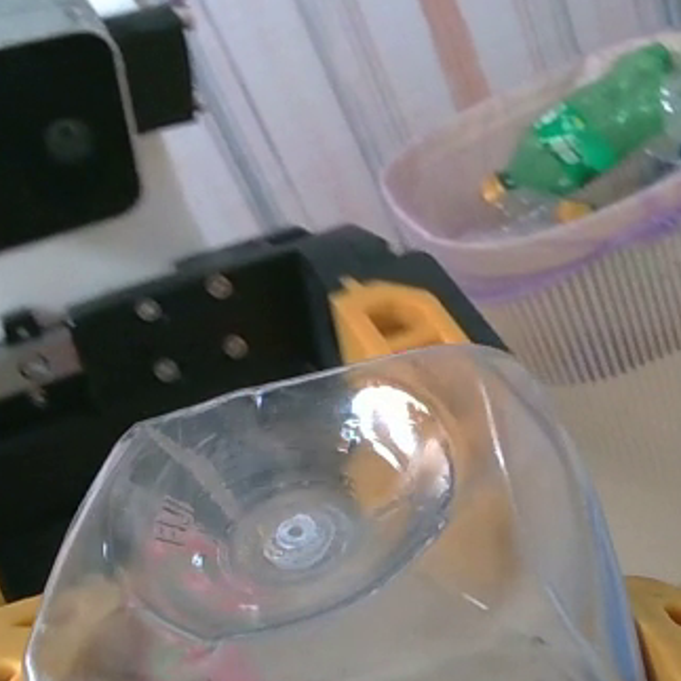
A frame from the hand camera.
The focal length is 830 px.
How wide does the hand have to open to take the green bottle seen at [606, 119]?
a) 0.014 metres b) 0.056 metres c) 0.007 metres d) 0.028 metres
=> b) 0.056 metres
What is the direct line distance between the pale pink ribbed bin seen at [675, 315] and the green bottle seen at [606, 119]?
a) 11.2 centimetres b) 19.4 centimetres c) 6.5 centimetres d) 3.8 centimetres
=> b) 19.4 centimetres
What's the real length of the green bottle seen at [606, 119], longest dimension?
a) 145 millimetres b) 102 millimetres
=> a) 145 millimetres
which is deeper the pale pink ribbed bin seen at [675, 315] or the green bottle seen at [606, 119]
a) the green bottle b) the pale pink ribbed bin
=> a) the green bottle
